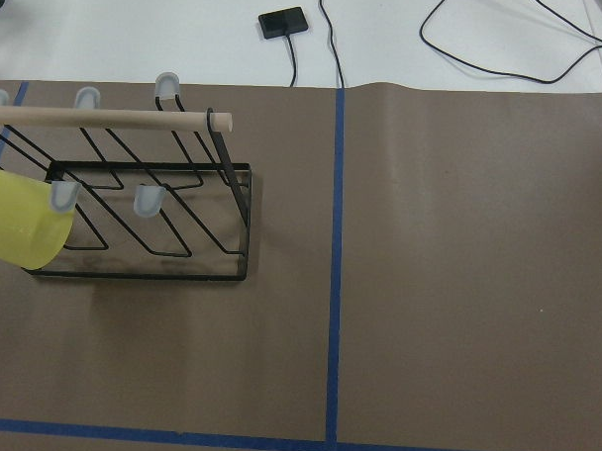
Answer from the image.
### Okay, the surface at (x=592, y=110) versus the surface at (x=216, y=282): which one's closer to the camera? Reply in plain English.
The surface at (x=216, y=282) sits closer.

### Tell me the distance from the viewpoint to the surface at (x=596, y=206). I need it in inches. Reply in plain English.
Looks like 19.3 inches.

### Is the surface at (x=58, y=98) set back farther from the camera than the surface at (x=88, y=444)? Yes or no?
Yes

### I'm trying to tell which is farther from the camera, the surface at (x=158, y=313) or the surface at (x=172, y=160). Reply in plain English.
Probably the surface at (x=172, y=160).

